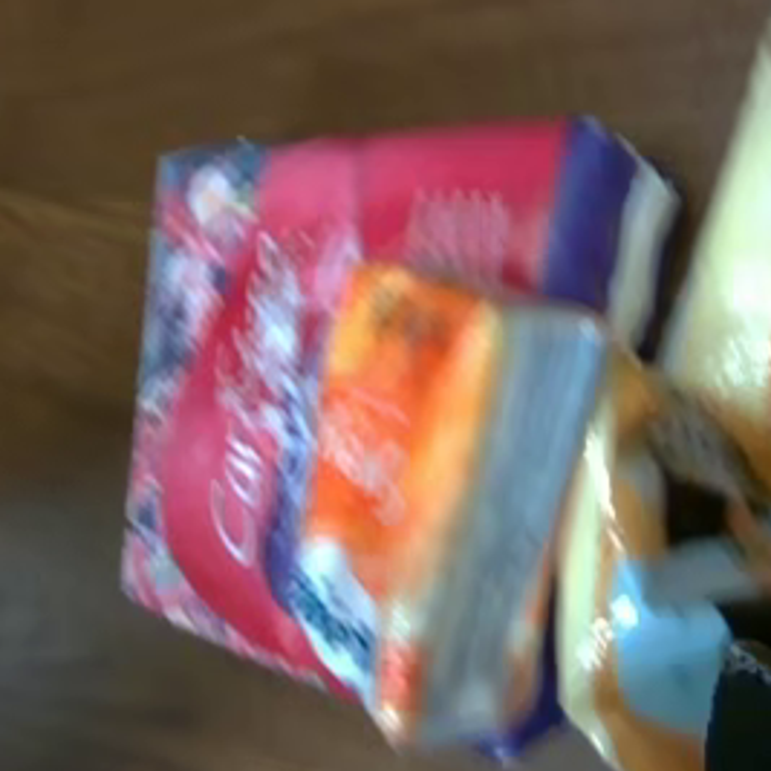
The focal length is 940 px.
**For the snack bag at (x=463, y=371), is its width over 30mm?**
Yes

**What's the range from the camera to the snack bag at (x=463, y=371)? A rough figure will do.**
Approximately 14cm

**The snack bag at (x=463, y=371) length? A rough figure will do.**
Approximately 7cm

